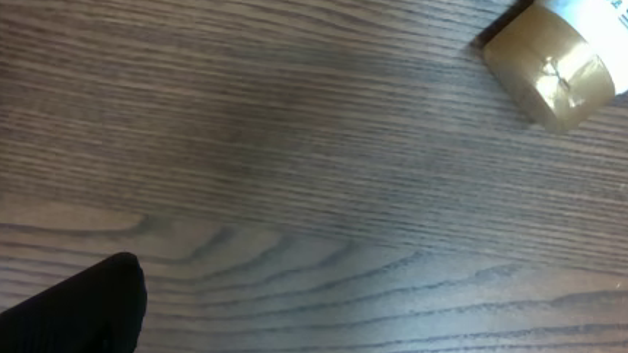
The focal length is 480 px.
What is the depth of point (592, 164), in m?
0.222
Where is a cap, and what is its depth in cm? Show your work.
Pixel: (545, 63)
Edges: (512, 23), (588, 115)
Apparent span = sqrt((588 - 512)^2 + (115 - 23)^2) = 119 px
Physical span ≈ 4.5 cm
Distance from the camera = focal length * physical span / apparent span = 480 * 4.5 / 119 = 18.2 cm
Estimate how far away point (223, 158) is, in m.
0.227
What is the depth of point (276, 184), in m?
0.228
